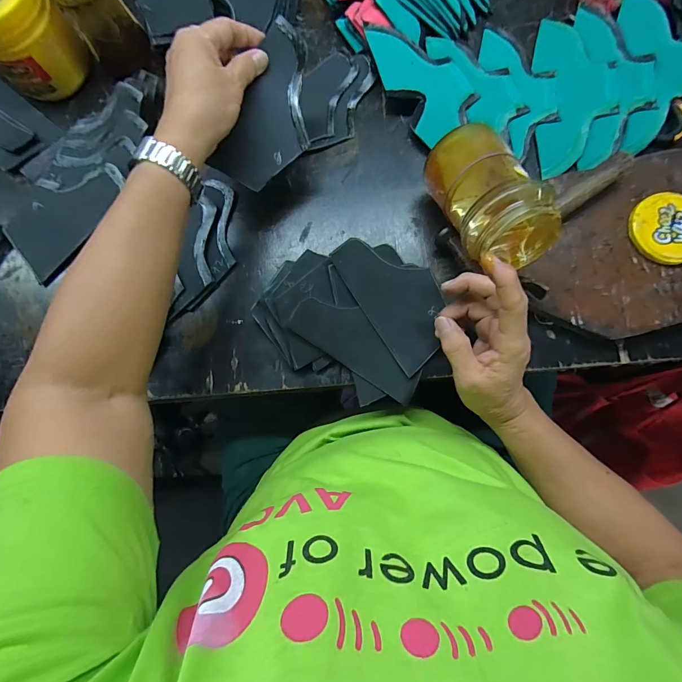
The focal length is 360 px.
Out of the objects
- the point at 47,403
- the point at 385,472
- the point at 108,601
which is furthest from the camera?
the point at 385,472

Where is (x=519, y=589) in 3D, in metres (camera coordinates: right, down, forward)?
(0.092, 0.128, 0.186)

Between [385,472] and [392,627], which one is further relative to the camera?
[385,472]

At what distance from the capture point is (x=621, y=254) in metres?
0.358

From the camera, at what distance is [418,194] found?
1.311 feet

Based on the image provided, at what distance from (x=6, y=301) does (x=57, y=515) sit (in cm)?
34.7

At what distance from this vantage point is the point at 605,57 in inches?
15.55

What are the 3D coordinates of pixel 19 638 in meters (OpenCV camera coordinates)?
(-0.128, 0.118, 0.143)

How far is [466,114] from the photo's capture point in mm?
403

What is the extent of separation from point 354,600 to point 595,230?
395mm

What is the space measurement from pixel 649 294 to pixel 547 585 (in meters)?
0.307

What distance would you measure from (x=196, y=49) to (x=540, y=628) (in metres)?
0.431

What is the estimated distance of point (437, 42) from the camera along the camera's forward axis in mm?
414

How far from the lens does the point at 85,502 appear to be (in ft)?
0.612

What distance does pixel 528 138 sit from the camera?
39.8 centimetres

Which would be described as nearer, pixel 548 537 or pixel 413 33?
pixel 548 537

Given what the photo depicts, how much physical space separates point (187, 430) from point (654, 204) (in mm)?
1151

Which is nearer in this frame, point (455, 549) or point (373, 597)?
point (373, 597)

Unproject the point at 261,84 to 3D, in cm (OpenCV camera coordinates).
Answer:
(-7.5, -24.1, 33.7)

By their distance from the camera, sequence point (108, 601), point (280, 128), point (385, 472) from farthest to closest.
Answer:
point (280, 128) → point (385, 472) → point (108, 601)

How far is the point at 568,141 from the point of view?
38.9cm

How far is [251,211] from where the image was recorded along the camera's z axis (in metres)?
0.403

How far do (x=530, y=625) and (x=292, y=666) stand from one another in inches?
4.40
